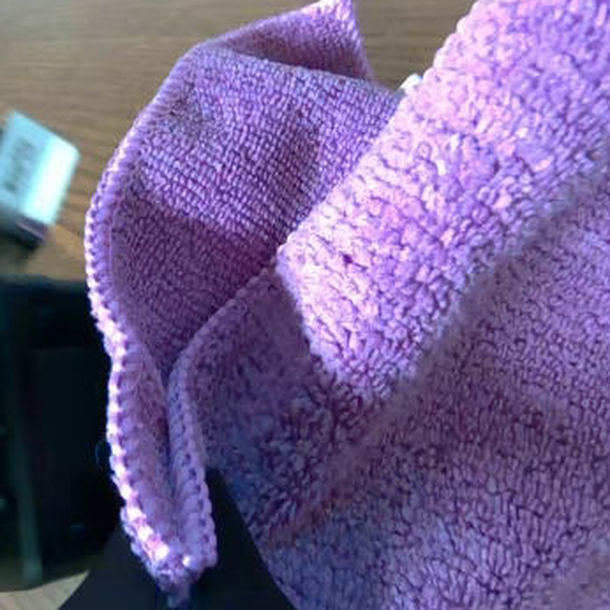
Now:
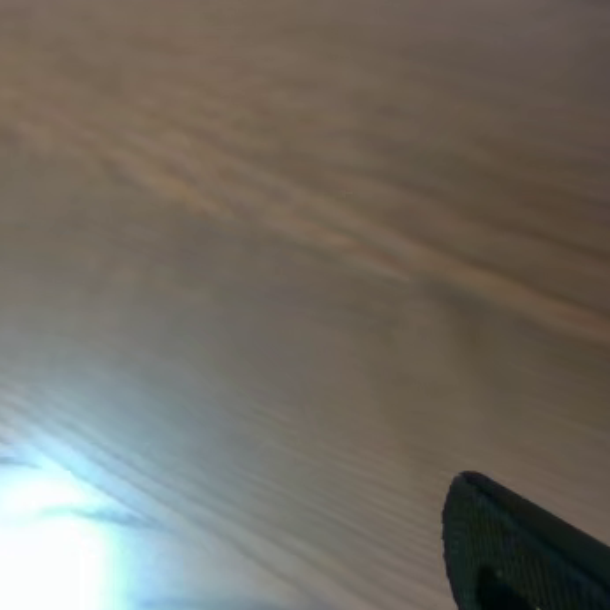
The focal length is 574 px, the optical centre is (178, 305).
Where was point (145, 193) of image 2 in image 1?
out of view
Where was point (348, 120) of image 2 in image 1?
out of view
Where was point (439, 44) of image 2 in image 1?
out of view
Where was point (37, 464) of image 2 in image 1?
out of view
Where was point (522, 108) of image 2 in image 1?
out of view
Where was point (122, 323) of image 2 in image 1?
out of view
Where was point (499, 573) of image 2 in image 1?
on the gripper
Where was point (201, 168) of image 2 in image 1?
out of view
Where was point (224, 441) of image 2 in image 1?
out of view
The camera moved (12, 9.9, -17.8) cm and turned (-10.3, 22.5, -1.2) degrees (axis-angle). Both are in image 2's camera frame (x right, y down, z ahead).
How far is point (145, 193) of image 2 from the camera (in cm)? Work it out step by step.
Match in image 1: out of view, so can't triangulate
Estimated depth ≈ 36.0 cm
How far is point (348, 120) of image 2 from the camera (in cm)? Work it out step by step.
Match in image 1: out of view, so can't triangulate
Estimated depth ≈ 34.2 cm
